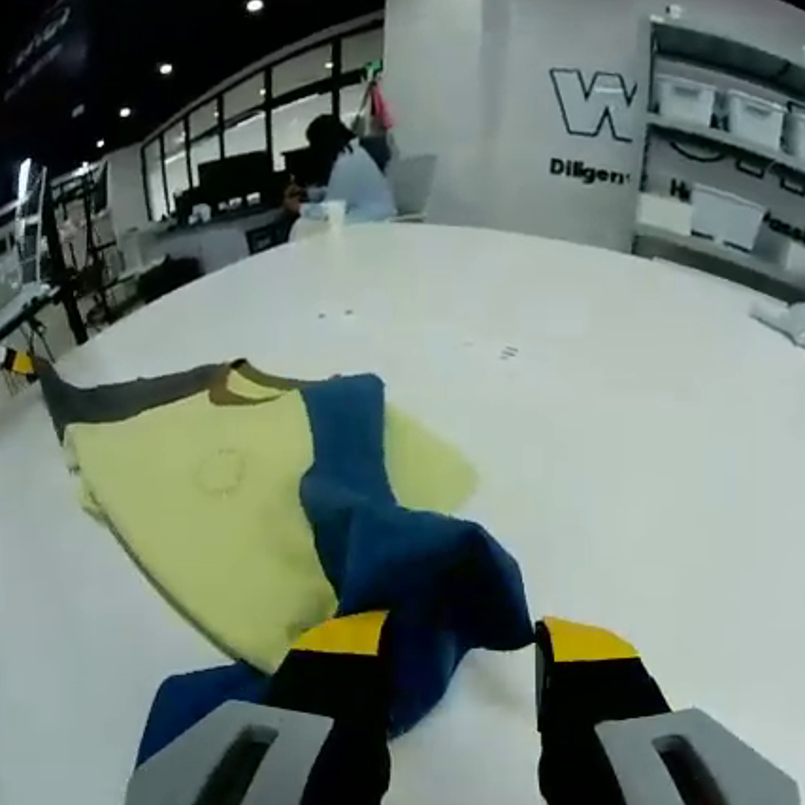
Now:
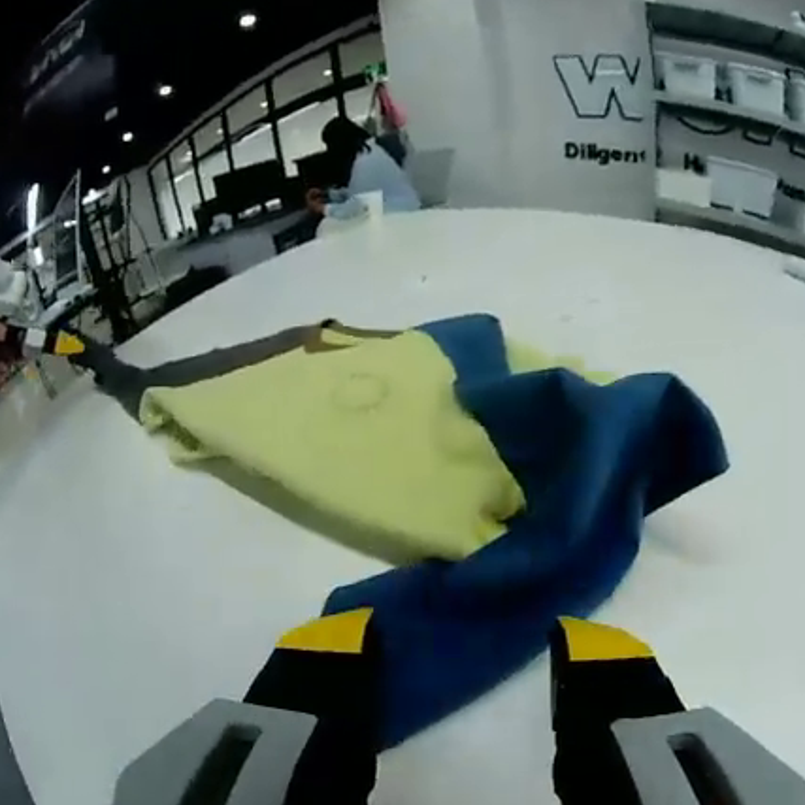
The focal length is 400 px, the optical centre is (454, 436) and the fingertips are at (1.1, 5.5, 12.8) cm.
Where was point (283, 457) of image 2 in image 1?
[144, 532]
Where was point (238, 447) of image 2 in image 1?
[115, 513]
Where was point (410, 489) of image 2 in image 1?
[236, 589]
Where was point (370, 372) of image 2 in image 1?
[237, 447]
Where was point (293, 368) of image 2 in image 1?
[177, 428]
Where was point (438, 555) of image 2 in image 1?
[250, 662]
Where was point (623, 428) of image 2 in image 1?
[414, 572]
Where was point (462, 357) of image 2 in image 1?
[327, 436]
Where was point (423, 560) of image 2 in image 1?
[244, 664]
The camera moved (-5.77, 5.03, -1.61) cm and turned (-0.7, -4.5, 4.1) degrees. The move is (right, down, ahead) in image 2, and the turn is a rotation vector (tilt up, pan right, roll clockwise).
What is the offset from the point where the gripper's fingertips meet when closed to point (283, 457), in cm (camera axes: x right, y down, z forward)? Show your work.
Same point in image 1: (144, 532)
Lens distortion: too large to triangulate
Depth ~ 20.0 cm
Right of the camera ~ -9.2 cm
Down from the camera ~ 1.1 cm
Offset = (right, down, depth) - fingertips = (-9.2, 1.1, 20.0) - (1.1, 5.5, 12.8) = (-10.3, -4.4, 7.2) cm
Would the fingertips close on that exact spot? no
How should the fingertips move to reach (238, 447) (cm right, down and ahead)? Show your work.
Same point in image 1: (115, 513)
Lens distortion: too large to triangulate
Depth ~ 20.7 cm
Right of the camera ~ -12.5 cm
Down from the camera ~ 0.7 cm
Offset = (right, down, depth) - fingertips = (-12.5, 0.7, 20.7) - (1.1, 5.5, 12.8) = (-13.6, -4.8, 7.9) cm
Would the fingertips close on that exact spot? no
